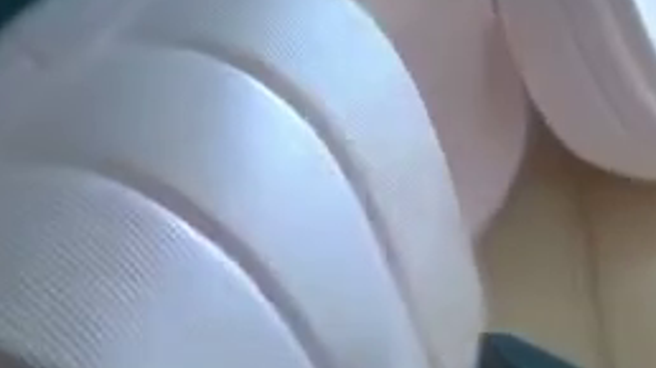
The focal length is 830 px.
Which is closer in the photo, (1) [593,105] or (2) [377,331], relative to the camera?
(2) [377,331]

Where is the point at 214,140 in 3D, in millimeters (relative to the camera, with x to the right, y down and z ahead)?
(-13, -5, 94)

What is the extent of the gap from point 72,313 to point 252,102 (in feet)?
0.111

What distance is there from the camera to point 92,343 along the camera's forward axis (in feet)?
0.257

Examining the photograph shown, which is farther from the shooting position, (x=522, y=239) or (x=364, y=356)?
(x=522, y=239)

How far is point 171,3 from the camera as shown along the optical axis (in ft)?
0.355

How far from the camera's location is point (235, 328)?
8.7 centimetres

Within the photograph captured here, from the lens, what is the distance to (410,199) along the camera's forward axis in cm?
11.5

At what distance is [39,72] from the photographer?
0.102 meters

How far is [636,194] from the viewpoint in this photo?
25.6 centimetres

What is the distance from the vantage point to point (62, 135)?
0.094 m

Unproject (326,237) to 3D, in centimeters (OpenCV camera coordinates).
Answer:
(0.0, 0.6, 9.9)

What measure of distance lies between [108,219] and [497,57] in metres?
0.116

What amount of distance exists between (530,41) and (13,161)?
11.0 cm

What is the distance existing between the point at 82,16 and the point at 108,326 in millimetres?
47

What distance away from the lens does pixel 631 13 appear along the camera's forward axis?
0.158m

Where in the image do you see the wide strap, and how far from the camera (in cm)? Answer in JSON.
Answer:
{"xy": [189, 257], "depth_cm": 8.6}

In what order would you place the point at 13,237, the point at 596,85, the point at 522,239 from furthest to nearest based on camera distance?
the point at 522,239 > the point at 596,85 > the point at 13,237
